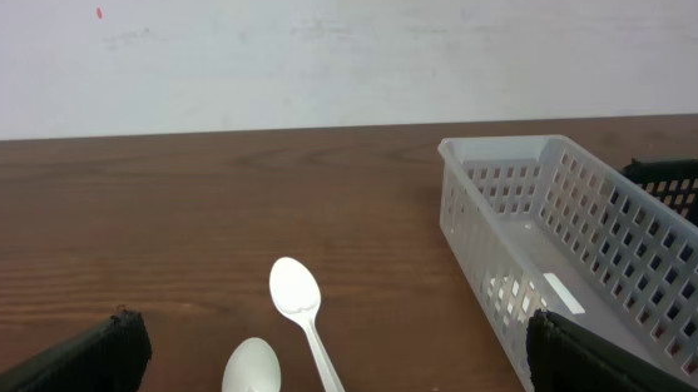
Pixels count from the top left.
- the black basket at pixel (687, 183) distance along gripper axis: 26.3 centimetres
- the white plastic spoon at pixel (252, 377) distance along gripper axis: 11.1 centimetres
- the white utensil handle at pixel (333, 388) distance along gripper axis: 10.7 centimetres
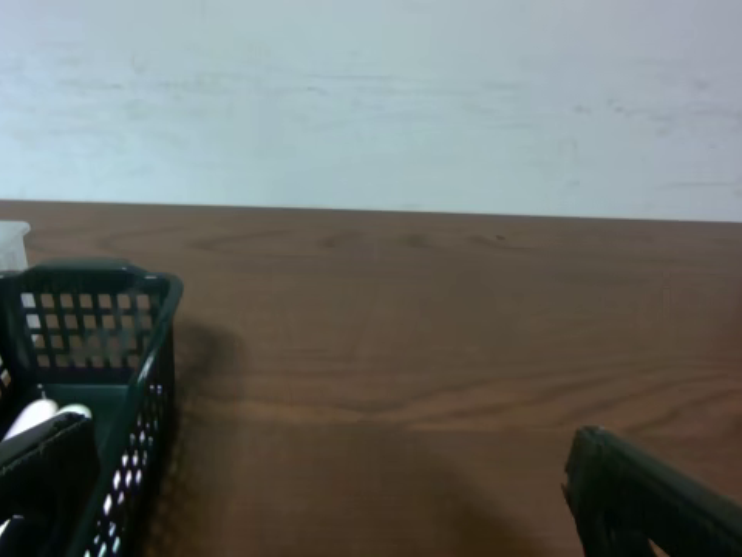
- the black basket at pixel (56, 327) distance along gripper axis: 20.9 centimetres
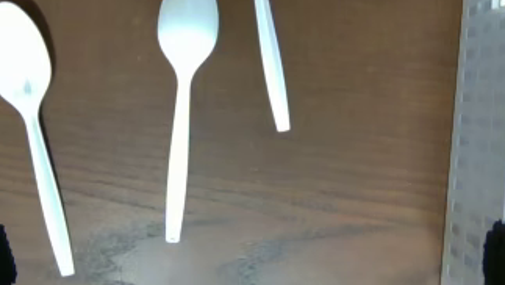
- the white plastic spoon at pixel (186, 18) distance along gripper axis: 22.7 centimetres
